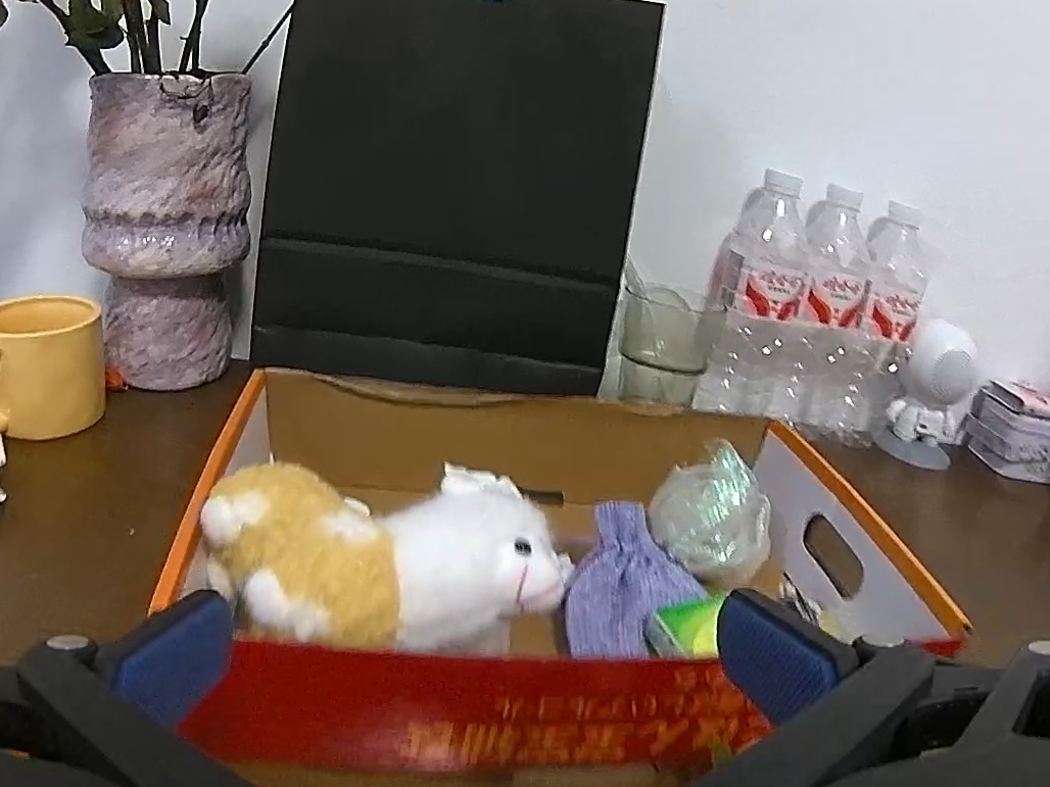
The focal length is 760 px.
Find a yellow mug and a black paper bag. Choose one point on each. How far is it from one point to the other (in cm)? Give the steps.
Yellow mug: at (34, 362), depth ≈ 43.4 cm
Black paper bag: at (455, 146), depth ≈ 49.1 cm
Offset in the image plane ≈ 30.8 cm
Depth offset = 49.1 − 43.4 = 5.7 cm
Straight-line distance = √(offset in the image plane² + depth offset²) = √(30.8² + 5.7²) = 31.3 cm
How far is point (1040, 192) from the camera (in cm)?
59.7
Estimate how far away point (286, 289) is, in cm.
51.8
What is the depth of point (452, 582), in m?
0.258
